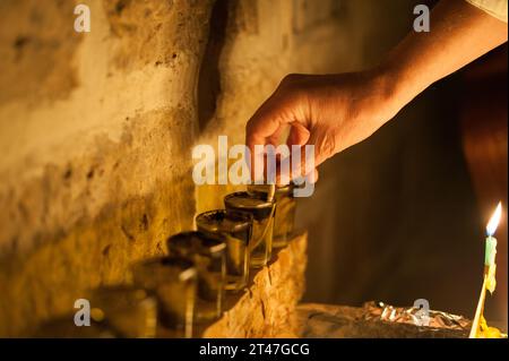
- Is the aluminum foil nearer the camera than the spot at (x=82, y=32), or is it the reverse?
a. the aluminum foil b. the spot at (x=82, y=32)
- b
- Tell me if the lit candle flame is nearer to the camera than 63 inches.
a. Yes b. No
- a
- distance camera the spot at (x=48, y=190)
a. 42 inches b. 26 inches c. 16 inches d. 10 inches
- b
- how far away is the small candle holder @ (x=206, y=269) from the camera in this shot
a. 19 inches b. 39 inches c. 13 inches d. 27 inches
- d
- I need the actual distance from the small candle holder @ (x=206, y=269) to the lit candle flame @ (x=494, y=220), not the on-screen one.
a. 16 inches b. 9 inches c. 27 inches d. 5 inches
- b
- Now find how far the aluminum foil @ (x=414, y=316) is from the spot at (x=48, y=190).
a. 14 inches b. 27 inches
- a
